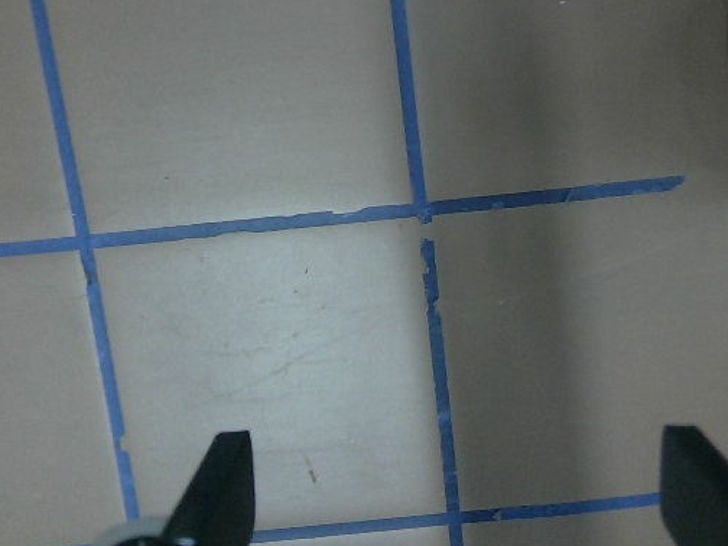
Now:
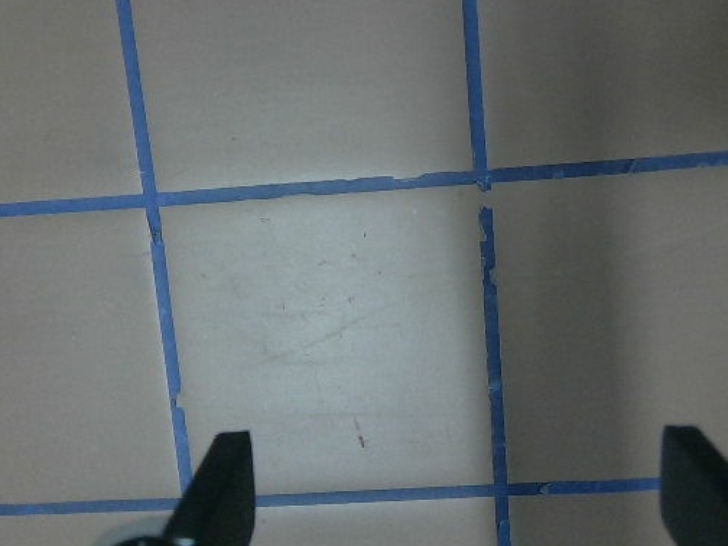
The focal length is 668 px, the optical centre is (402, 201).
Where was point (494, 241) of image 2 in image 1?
[437, 273]
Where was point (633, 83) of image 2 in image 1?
[567, 112]
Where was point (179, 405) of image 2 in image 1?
[124, 448]
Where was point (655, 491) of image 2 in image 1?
[605, 512]
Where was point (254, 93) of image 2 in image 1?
[188, 131]
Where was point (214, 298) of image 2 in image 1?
[154, 340]
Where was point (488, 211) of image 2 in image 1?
[430, 243]
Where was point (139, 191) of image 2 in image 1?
[71, 233]
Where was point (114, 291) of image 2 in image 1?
[50, 336]
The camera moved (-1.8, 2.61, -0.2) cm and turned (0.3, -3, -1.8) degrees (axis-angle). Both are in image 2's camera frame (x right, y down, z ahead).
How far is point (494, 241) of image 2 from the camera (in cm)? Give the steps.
Match in image 1: (437, 273)
Lens distortion: small
With the camera's turn undone = (437, 273) rotated by (-0.3, 3, 1.8) degrees = (470, 278)
Parallax in y = 278 - 241 = 37 px
Pixels from centre = 278 - 201 = 77 px
Depth = (focal length * move down - pixels from centre * move ahead) / parallax = (668 * 2.61 - 77 * (-0.2)) / 37 = (1743.48 - (-15.4)) / 37 = 1758.88 / 37 = 47.5 cm
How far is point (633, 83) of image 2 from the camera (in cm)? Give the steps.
Match in image 1: (567, 112)
Lens distortion: small
With the camera's turn undone = (567, 112) rotated by (-0.3, 3, 1.8) degrees = (607, 120)
Parallax in y = 120 - 83 = 37 px
Pixels from centre = 120 - 201 = -81 px
Depth = (focal length * move down - pixels from centre * move ahead) / parallax = (668 * 2.61 - (-81) * (-0.2)) / 37 = (1743.48 - 16.2) / 37 = 1727.28 / 37 = 46.7 cm
